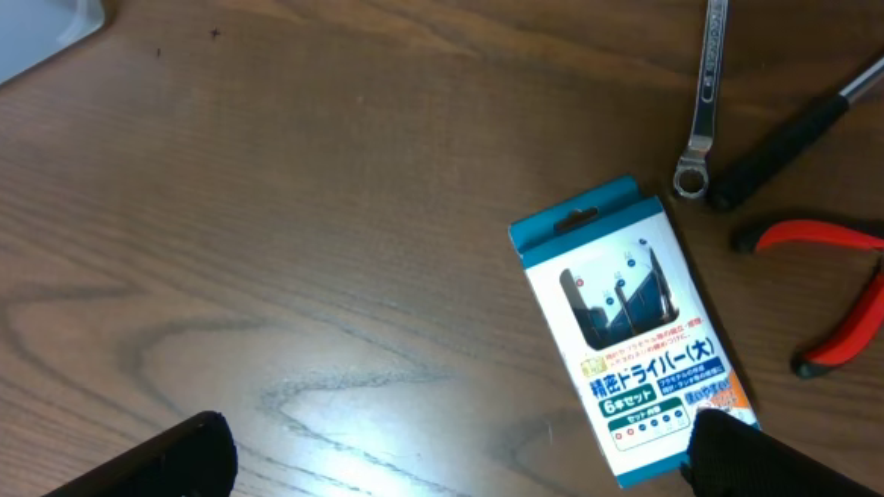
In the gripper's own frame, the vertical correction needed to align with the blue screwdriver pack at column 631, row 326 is 0.058 meters down.
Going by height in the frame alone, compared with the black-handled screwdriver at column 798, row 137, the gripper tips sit lower.
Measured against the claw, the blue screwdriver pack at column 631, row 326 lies right.
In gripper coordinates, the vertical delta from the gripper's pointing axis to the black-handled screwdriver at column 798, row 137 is 0.029 meters up.
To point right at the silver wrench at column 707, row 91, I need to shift 0.135 meters to the right and 0.050 meters up.
